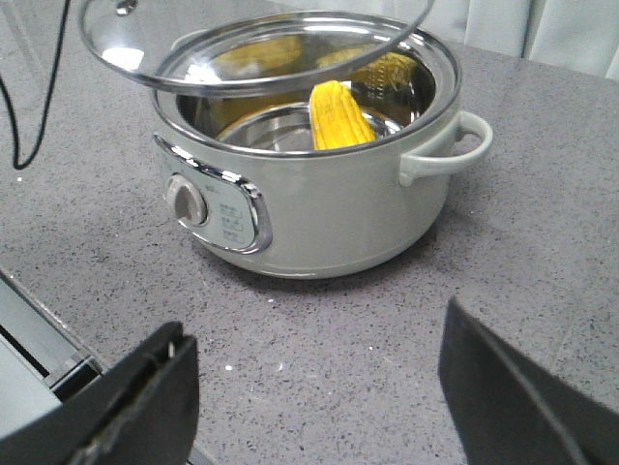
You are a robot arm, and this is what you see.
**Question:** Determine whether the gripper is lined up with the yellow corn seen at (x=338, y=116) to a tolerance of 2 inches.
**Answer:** yes

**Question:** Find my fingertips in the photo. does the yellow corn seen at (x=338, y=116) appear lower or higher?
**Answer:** higher

